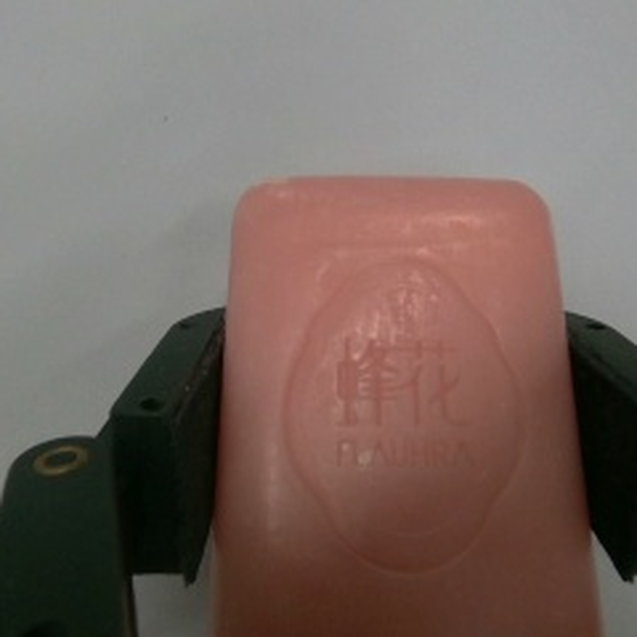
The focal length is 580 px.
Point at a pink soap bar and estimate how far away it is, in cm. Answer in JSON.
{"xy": [404, 524], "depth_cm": 7.4}
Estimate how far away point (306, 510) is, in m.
0.075
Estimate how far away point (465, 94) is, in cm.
13.1
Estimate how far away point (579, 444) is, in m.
0.083
